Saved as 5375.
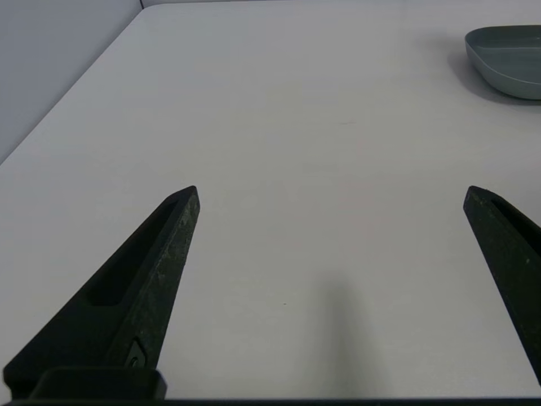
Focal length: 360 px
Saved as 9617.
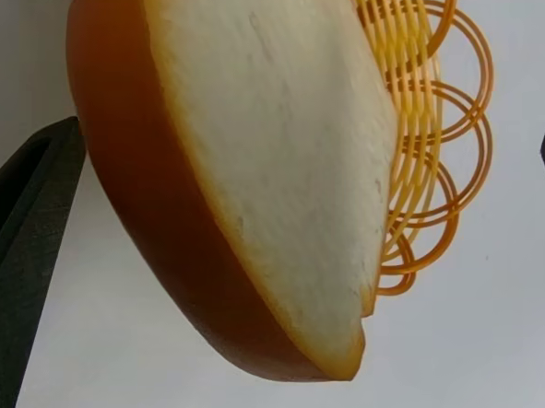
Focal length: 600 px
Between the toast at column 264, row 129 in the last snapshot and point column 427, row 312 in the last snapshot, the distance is 8.7 inches.
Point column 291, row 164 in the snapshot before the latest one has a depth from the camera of 10.7 inches.
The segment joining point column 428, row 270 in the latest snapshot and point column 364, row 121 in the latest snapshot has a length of 5.7 inches.
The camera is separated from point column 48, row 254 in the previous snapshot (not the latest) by 9.1 inches.
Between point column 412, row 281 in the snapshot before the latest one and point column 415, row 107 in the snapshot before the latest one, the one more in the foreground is point column 412, row 281 in the snapshot before the latest one.
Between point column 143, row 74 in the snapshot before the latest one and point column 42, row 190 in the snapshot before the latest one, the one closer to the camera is point column 42, row 190 in the snapshot before the latest one.
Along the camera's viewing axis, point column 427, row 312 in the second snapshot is 12.0 inches out.
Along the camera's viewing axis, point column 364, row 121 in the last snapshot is 7.0 inches out.
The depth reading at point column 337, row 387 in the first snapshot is 6.2 inches.
